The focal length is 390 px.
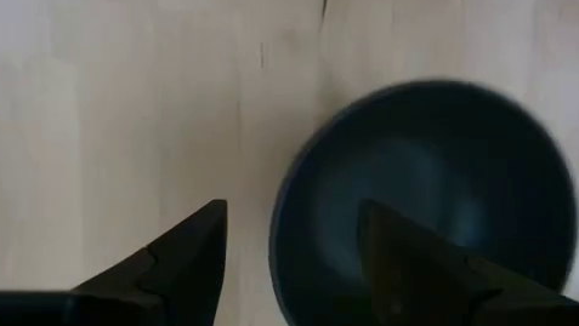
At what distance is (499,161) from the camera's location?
230mm

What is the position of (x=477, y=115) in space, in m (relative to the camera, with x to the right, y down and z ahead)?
(0.102, -0.026, 0.222)

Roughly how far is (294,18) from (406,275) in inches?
7.72

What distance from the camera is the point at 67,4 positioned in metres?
0.215

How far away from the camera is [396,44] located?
0.833 ft

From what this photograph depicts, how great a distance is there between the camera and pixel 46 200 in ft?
0.748

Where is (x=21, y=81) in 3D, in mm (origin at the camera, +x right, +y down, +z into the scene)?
(-158, -48, 216)

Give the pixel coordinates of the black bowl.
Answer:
(426,217)

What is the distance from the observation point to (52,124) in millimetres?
223

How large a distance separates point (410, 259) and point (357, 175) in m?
0.174

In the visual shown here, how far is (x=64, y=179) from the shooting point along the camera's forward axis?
228 mm

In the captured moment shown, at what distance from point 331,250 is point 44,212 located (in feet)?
0.586

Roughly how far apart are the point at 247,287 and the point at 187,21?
0.173 m

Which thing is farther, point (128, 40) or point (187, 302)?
point (128, 40)

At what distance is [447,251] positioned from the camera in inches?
3.03

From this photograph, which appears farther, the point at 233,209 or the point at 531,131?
the point at 233,209

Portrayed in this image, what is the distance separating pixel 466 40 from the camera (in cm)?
26.3

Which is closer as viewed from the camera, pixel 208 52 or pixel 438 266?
pixel 438 266
